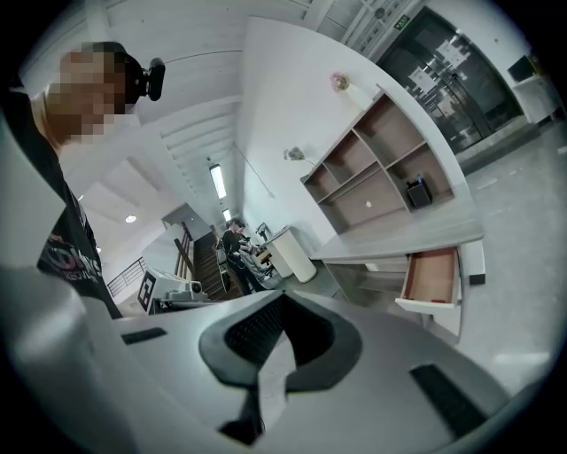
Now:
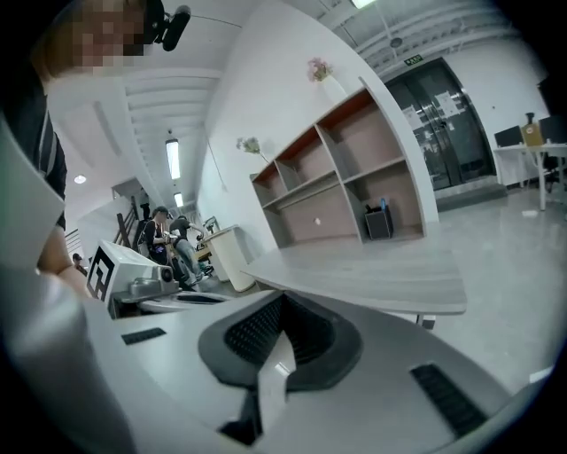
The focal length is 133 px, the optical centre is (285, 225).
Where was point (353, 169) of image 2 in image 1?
[389, 156]
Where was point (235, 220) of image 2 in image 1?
[286, 221]
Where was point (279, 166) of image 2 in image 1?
[327, 166]
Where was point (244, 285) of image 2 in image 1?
[308, 275]
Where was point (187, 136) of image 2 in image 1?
[224, 158]
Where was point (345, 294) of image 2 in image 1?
[405, 248]
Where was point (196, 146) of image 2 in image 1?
[234, 165]
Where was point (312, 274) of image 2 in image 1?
[377, 243]
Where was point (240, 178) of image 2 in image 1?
[289, 183]
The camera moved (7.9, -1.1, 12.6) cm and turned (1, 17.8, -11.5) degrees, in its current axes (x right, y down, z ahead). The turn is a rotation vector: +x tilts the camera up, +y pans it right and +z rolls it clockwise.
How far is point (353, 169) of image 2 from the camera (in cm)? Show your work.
In image 1: (389, 156)
Lens distortion: too large to triangulate
Depth by eye ≈ 36.0 cm
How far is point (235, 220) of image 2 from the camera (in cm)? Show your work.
In image 1: (286, 221)
Lens distortion: small
Corrected for the turn = (286, 221) rotated by (-1, -17.8, 11.5) degrees = (244, 219)
Shift in x = 244 - 235 = 9 px, too small to triangulate
Depth by eye ≈ 128.6 cm
